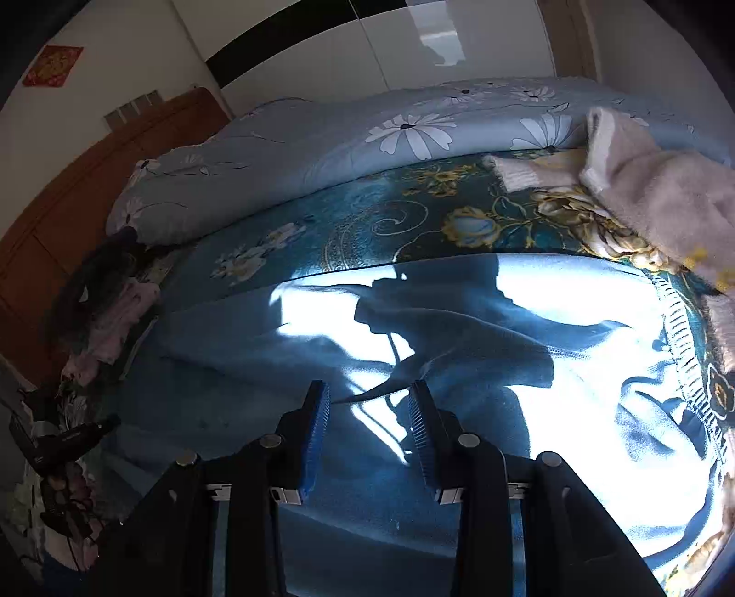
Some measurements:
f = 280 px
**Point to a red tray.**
I can't answer that: there isn't a red tray in the photo.

**Point to a daisy-print duvet.**
column 367, row 142

**Give the depth of the spot at column 451, row 205 relative to the camera.**
Measured from the camera, the spot at column 451, row 205 is 33.6 cm away.

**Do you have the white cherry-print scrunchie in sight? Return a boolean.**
false

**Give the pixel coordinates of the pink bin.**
I can't find the pink bin in this picture.

**Give me the range from the camera to the garment located at column 597, row 413.**
From where the picture was taken, the garment located at column 597, row 413 is about 13.1 cm away.

**What distance is there between the spot at column 406, row 353 and the spot at column 450, row 511?**
As the crow flies, the spot at column 406, row 353 to the spot at column 450, row 511 is 12.6 cm.

